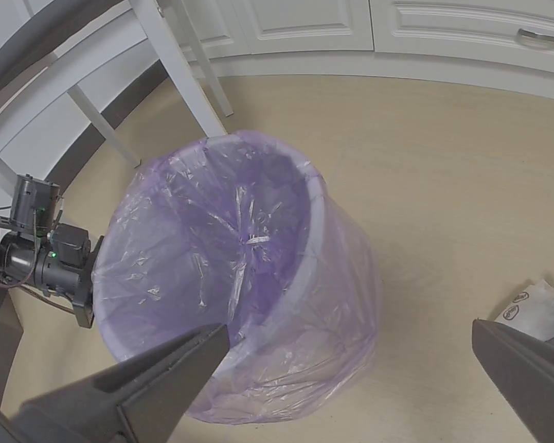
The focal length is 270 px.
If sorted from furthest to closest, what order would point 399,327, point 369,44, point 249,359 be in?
point 369,44, point 399,327, point 249,359

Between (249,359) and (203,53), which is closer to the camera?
(249,359)

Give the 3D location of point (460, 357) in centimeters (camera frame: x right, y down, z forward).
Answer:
(22.9, 18.9, 28.0)

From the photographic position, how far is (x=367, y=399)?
0.305 metres

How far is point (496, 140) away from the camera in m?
0.407

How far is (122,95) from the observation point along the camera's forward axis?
1017 mm

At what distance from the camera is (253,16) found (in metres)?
0.643

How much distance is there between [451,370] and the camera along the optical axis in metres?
0.277

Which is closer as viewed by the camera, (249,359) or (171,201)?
(249,359)

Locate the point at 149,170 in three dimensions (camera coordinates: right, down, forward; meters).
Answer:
(-0.142, -0.053, 0.290)

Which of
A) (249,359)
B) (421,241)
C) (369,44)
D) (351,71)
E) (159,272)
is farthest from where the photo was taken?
(351,71)

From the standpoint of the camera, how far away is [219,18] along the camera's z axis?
0.697 meters

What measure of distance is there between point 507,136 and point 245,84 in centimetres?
79.7

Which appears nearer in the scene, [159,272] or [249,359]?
[249,359]

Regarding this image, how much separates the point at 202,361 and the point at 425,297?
352mm

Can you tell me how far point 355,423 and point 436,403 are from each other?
10.8cm

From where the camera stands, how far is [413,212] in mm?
410

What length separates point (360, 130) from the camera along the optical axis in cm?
55.2

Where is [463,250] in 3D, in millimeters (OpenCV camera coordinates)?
(282, 52, 344)

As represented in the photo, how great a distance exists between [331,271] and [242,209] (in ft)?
0.469

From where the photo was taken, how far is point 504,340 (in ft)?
0.199

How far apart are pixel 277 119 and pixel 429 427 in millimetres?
703

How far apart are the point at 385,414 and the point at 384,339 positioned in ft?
0.331
